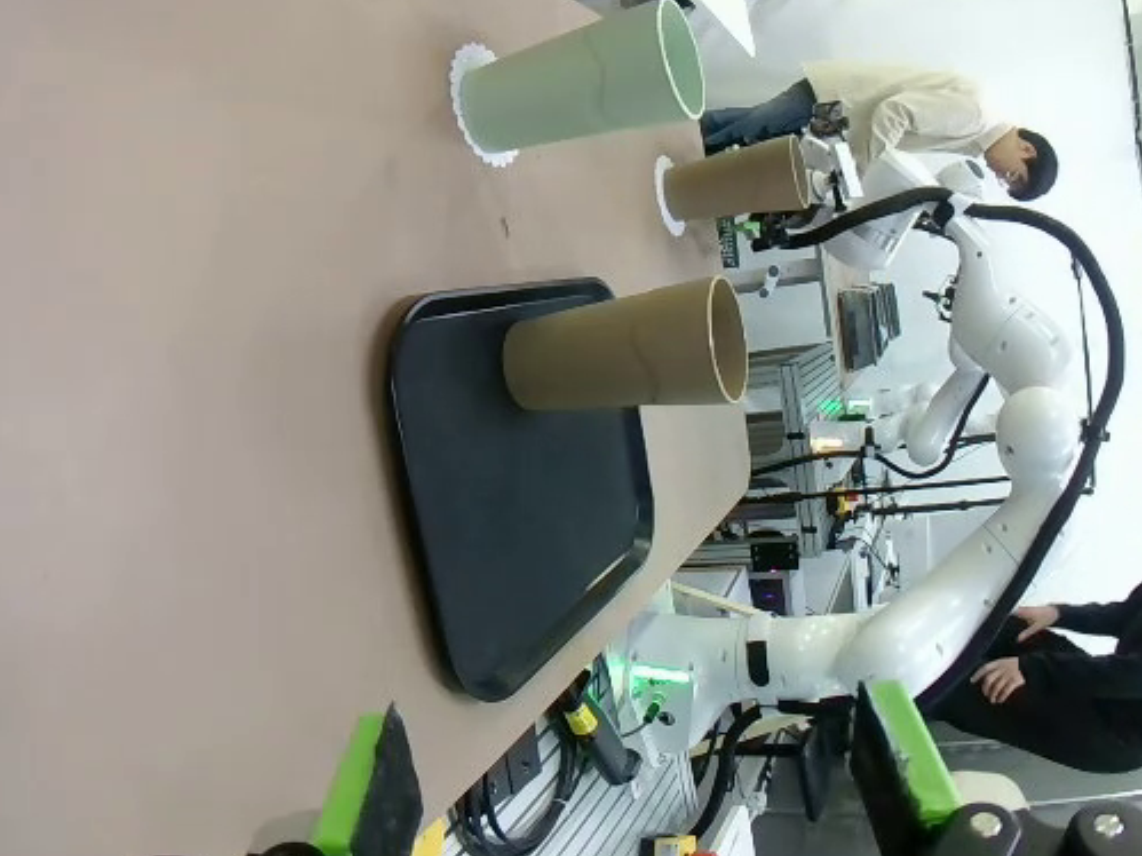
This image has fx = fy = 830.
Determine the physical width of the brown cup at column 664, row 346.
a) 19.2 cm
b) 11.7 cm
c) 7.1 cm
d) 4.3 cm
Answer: c)
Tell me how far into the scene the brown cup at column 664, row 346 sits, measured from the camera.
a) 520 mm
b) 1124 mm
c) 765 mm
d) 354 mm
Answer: a)
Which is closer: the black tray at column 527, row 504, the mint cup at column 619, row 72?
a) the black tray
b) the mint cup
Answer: b)
